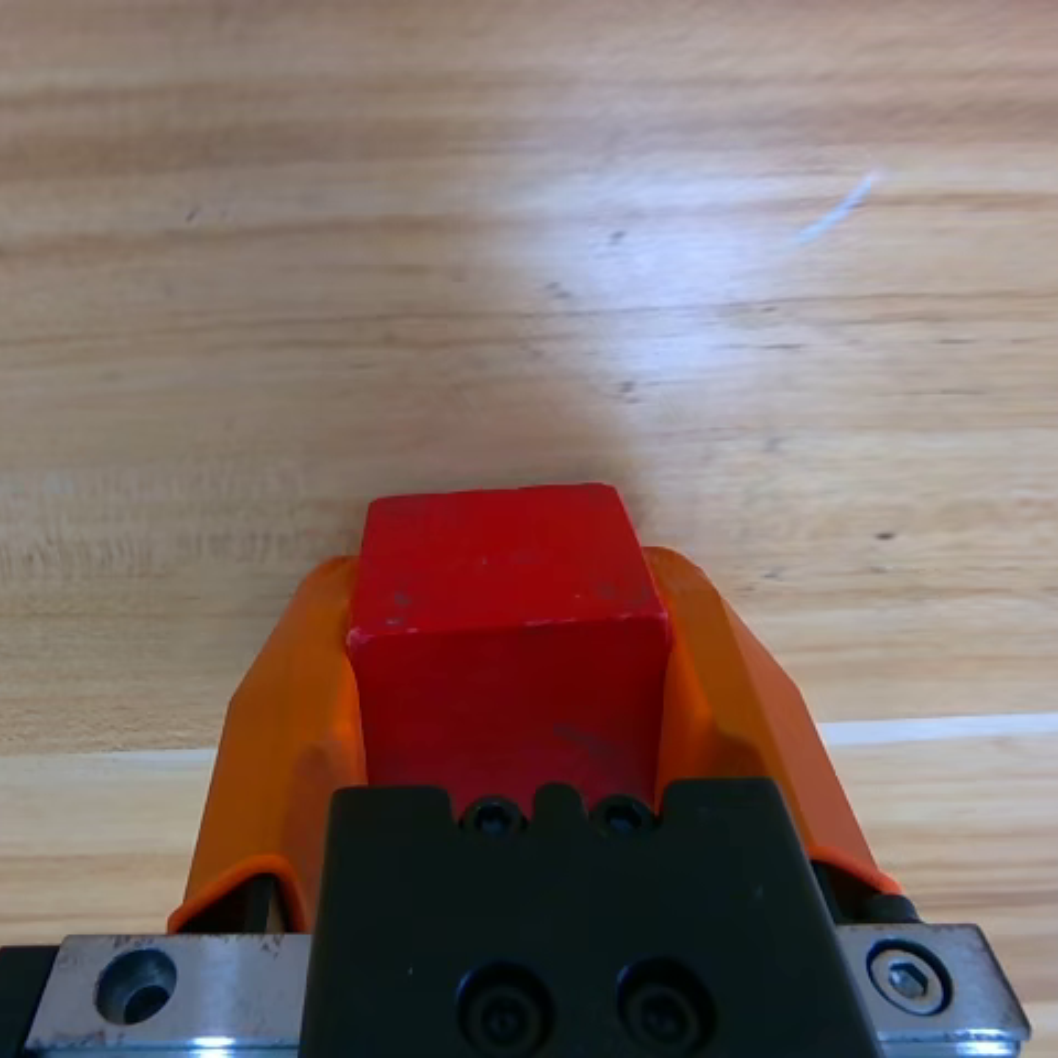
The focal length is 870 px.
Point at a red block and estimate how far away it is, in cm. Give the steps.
Position in the image: (508, 618)
Edges: (351, 661), (668, 639)
Apparent size = √((668 − 351)² + (661 − 639)²) = 318 px
Actual size ≈ 4.1 cm
Distance from the camera = focal length × actual size ÷ apparent size = 870 × 4.1 ÷ 318 = 11.2 cm
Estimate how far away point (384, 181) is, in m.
0.123
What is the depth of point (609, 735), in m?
0.118
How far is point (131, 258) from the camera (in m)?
0.127
